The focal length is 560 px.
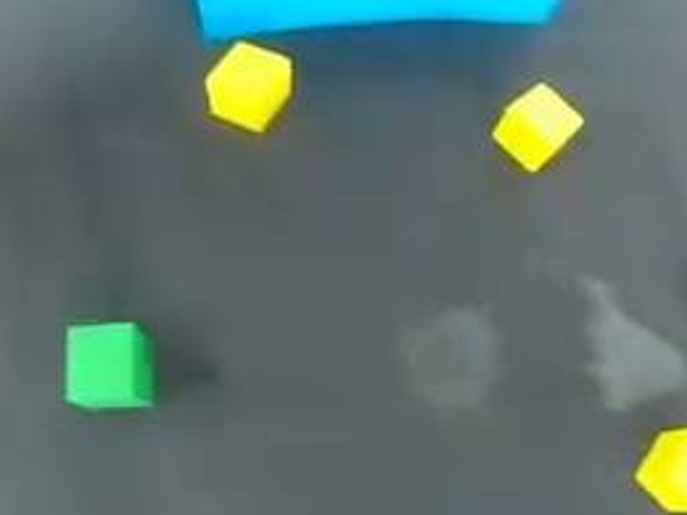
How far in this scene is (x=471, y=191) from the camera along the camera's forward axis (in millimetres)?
275

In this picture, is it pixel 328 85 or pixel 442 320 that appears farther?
pixel 328 85

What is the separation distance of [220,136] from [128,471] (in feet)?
0.558

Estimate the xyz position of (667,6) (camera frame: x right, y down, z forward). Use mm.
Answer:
(246, -217, 360)

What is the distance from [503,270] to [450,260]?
2.6cm

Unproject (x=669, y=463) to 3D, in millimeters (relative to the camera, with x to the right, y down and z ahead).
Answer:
(149, 86, 209)

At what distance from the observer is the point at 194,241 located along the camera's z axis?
259 mm

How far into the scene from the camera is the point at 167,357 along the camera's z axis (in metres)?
0.237

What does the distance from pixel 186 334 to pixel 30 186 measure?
0.425ft

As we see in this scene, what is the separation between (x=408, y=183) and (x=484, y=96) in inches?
3.04

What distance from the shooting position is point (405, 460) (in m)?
0.223

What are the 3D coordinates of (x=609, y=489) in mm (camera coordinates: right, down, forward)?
(123, 102, 220)

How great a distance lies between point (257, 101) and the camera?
26.5 centimetres

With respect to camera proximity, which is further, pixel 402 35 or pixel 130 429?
pixel 402 35

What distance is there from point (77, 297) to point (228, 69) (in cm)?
13.1

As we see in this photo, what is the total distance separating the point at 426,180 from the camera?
276mm

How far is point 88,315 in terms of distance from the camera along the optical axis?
0.243m

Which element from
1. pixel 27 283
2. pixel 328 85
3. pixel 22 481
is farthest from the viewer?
pixel 328 85

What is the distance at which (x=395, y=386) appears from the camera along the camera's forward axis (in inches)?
9.27

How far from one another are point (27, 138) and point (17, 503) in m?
0.199

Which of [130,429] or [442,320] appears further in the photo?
[442,320]

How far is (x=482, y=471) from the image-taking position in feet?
0.729

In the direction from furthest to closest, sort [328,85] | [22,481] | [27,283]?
[328,85] → [27,283] → [22,481]
